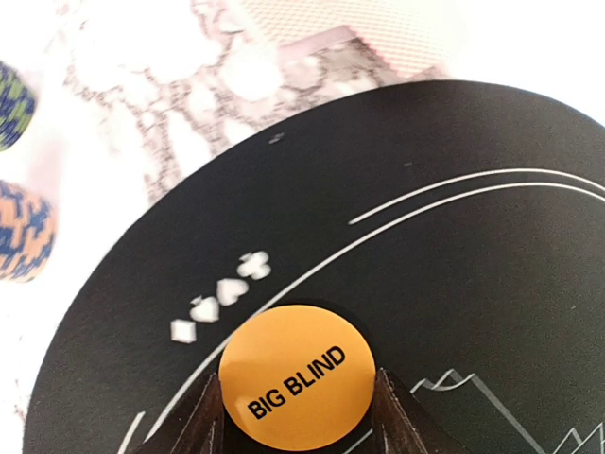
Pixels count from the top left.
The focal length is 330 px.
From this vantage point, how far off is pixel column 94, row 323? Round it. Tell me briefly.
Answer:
Roughly 10 cm from the viewpoint.
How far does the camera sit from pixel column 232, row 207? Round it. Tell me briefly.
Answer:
I'd say 11 cm.
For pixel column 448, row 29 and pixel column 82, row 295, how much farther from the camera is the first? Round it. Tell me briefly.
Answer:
That's about 4 cm.
